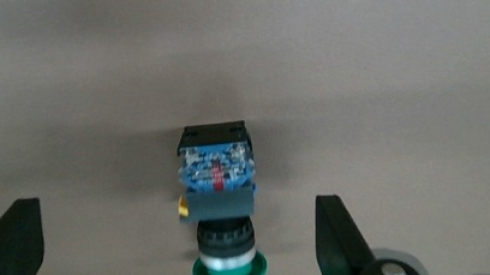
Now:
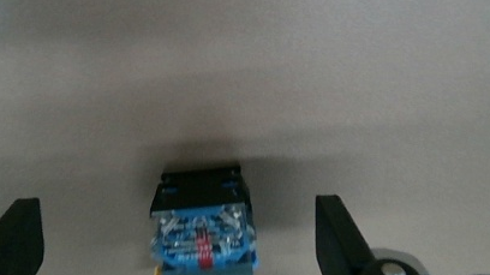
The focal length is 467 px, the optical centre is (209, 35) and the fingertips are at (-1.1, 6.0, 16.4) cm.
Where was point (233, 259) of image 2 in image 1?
[239, 184]
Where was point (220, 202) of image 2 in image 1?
[229, 141]
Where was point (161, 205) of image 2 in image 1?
[186, 144]
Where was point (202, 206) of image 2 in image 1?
[216, 144]
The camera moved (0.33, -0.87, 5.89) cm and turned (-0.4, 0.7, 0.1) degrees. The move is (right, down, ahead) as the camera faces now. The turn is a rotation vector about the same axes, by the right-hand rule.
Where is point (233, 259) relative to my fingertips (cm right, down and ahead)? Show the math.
Same point in image 1: (239, 184)
Lens distortion: small
With the camera's turn undone = (239, 184) rotated by (0.4, -0.7, -0.1) degrees = (233, 180)
Disparity in y = 180 - 259 = -79 px
Pixels from centre = 180 - 35 = 145 px
Depth = (focal length × move down - pixels from centre × move ahead) / disparity = (467 × (-0.87) - 145 × 5.89) / (-79) = (-406.29 - 854.05) / (-79) = -1260.34 / (-79) = 16.0 cm
Right of the camera = (x - centre x) × depth / focal length = (233 - 209) × 16.0 / 467 = 0.8 cm
Down from the camera = (y - centre y) × depth / focal length = (259 - 35) × 16.0 / 467 = 7.7 cm
Offset = (right, down, depth) - fingertips = (0.8, 7.7, 16.0) - (-1.1, 6.0, 16.4) = (1.9, 1.7, -0.4) cm
Would closing now pinch that exact spot? maybe
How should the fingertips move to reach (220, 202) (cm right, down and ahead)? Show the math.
Same point in image 1: (229, 141)
Lens distortion: small
With the camera's turn undone = (229, 141) rotated by (0.4, -0.7, -0.1) degrees = (223, 138)
Disparity in y = 138 - 202 = -64 px
Pixels from centre = 138 - 35 = 103 px
Depth = (focal length × move down - pixels from centre × move ahead) / disparity = (467 × (-0.87) - 103 × 5.89) / (-64) = (-406.29 - 606.67) / (-64) = -1012.96 / (-64) = 15.8 cm
Right of the camera = (x - centre x) × depth / focal length = (220 - 209) × 15.8 / 467 = 0.4 cm
Down from the camera = (y - centre y) × depth / focal length = (202 - 35) × 15.8 / 467 = 5.7 cm
Offset = (right, down, depth) - fingertips = (0.4, 5.7, 15.8) - (-1.1, 6.0, 16.4) = (1.5, -0.3, -0.6) cm
Would closing now pinch that exact spot? yes
